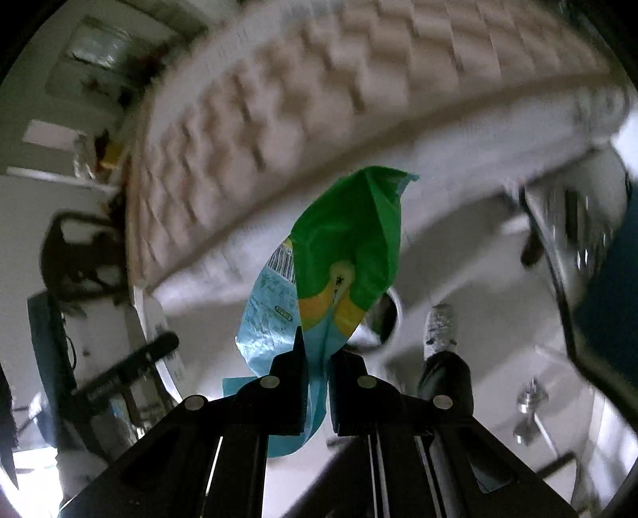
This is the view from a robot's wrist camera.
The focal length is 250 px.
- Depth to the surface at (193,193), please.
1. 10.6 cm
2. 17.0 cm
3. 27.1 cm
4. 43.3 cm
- 3
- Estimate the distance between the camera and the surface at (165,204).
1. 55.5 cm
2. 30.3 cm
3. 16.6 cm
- 2
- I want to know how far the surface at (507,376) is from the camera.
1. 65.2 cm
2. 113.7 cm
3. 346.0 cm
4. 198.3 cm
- 1
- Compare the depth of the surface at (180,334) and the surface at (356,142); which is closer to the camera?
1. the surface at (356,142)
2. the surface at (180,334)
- 1
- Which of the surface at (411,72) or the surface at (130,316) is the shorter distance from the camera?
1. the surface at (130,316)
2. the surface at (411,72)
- 2
